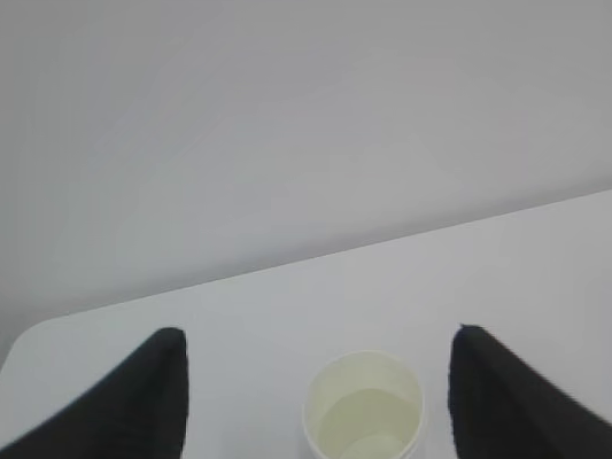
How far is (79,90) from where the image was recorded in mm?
447

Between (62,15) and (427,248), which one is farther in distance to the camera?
(427,248)

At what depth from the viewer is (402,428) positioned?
0.335 m

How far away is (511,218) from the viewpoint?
54.7 cm

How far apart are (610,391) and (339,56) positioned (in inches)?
12.19

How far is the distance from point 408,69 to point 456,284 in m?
0.186

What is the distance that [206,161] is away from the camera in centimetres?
49.9

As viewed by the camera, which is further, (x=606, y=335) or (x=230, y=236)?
(x=230, y=236)

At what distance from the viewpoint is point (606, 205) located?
0.532 metres

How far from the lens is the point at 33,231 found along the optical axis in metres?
0.523

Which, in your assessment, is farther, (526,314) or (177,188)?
(177,188)

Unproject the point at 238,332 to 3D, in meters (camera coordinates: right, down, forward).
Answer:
(-0.059, 0.090, 0.496)

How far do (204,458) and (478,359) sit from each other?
1.114ft

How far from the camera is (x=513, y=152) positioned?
0.533m

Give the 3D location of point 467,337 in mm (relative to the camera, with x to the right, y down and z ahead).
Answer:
(31, 21, 110)

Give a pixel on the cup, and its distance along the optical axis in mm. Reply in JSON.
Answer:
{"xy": [364, 428], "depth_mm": 352}

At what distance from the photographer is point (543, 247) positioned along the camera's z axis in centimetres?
50.3

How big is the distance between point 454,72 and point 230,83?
18.7 centimetres
